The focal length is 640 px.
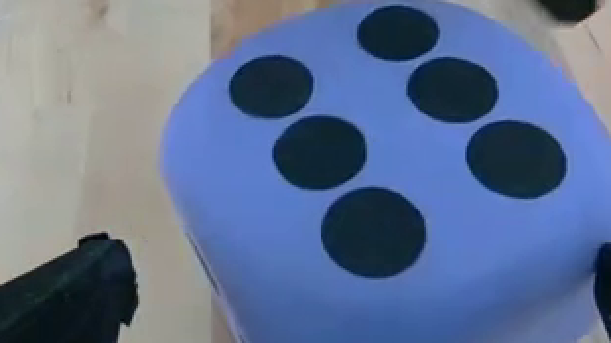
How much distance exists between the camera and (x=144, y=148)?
22.4 cm

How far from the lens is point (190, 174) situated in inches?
4.48

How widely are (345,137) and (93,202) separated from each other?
126 mm

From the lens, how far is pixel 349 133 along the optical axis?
11.5cm

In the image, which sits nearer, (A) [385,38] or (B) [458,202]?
(B) [458,202]

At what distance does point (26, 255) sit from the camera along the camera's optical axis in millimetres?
202

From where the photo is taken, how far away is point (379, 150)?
11.2 cm

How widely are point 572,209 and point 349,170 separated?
37mm

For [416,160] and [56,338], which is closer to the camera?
[56,338]

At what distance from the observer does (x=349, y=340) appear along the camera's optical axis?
0.10 meters

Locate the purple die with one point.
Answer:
(395, 225)

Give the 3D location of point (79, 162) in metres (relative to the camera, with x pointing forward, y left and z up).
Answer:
(0.223, 0.078, 0.003)

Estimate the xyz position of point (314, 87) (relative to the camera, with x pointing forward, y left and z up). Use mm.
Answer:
(121, -2, 16)

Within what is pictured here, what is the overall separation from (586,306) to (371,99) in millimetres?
55

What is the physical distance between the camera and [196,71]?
244 mm

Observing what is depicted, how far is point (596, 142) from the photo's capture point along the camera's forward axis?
0.369 feet
